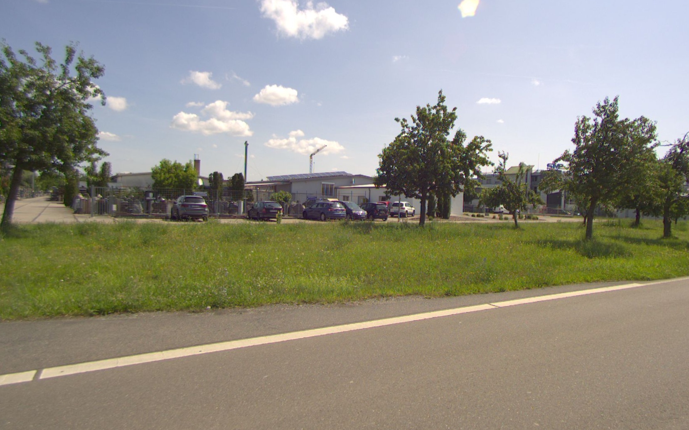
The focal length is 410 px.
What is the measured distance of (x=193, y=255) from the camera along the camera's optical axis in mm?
9725

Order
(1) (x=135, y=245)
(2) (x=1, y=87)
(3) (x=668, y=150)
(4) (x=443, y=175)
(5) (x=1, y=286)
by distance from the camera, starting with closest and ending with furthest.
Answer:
1. (5) (x=1, y=286)
2. (1) (x=135, y=245)
3. (2) (x=1, y=87)
4. (4) (x=443, y=175)
5. (3) (x=668, y=150)

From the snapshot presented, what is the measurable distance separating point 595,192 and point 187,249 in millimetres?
15725

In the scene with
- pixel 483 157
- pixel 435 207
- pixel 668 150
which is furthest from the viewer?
pixel 435 207

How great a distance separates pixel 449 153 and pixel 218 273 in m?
14.4

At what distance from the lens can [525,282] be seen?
847 centimetres

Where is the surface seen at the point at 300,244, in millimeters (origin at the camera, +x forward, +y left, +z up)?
(12450, 1336, -864)

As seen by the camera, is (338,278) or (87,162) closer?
(338,278)

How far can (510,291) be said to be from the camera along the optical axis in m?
7.67

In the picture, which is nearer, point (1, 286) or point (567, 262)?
point (1, 286)

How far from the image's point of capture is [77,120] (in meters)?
12.0

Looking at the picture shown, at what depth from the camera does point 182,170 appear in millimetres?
48052

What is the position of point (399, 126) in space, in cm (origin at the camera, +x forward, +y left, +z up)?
(2050, -280, 427)

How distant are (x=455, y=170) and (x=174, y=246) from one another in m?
14.2

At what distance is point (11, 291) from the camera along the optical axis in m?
6.72

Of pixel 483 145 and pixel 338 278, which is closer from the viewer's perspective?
pixel 338 278

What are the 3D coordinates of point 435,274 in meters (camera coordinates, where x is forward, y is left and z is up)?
(8.77, -1.96, -1.23)

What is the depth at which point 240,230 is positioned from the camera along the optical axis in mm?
14068

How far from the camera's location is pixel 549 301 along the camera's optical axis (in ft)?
22.7

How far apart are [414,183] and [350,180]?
46.9m

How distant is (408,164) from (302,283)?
39.6 ft

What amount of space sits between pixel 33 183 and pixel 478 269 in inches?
556

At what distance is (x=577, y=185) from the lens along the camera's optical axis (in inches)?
611
